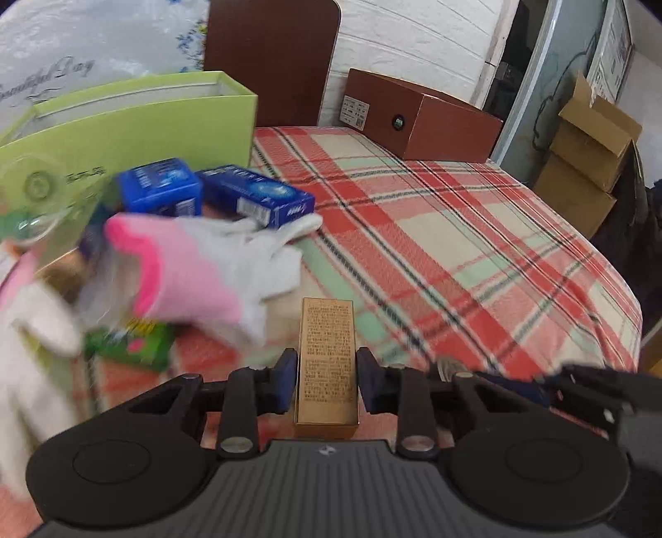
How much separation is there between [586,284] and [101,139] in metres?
0.61

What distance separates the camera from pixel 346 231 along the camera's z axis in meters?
0.28

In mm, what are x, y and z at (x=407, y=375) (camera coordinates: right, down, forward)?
(27, 31, 96)

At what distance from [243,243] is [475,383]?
17.5cm

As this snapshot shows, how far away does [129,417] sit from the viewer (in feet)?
0.20

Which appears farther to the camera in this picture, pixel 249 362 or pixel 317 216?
pixel 317 216

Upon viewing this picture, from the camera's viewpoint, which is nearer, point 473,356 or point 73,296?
point 73,296

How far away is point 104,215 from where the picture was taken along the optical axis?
0.562ft

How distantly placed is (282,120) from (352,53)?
0.607 feet

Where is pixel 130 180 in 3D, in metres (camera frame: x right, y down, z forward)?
(-0.143, -0.073, 0.182)

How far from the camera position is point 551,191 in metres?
1.07

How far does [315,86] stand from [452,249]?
13.69 inches

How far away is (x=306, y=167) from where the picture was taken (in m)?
0.35

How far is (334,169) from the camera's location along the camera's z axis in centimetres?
36.5

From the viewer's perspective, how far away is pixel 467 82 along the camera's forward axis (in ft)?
2.01

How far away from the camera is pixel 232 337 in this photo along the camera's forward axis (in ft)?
0.56

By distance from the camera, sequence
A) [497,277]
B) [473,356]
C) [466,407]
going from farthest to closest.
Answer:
[497,277], [473,356], [466,407]
